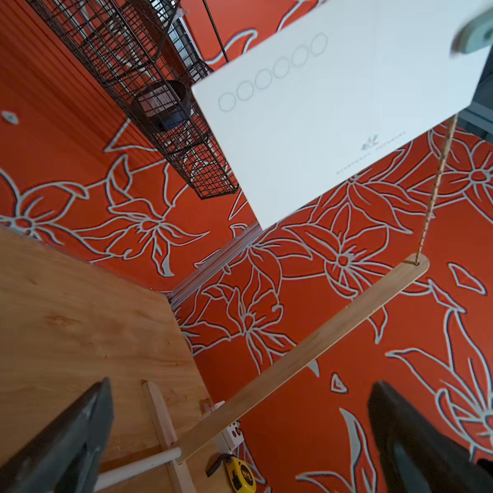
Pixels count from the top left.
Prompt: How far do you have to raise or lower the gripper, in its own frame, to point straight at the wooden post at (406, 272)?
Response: Move 124 mm down.

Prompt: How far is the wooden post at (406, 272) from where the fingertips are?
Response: 364 mm from the fingertips.

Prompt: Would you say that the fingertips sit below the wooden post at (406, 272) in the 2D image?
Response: Yes.

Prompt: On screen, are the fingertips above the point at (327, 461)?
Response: Yes.

